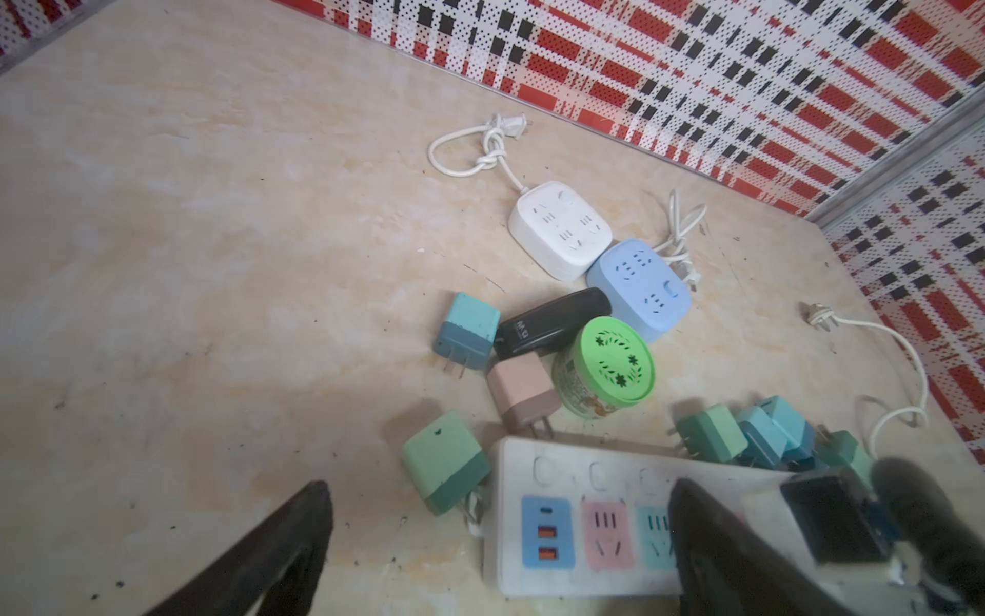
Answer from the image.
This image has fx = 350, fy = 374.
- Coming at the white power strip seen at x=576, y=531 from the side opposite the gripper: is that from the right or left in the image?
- Right.
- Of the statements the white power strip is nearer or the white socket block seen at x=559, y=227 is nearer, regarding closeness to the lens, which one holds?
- The white power strip is nearer.
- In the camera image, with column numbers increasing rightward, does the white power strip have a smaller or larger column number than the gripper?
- Larger.
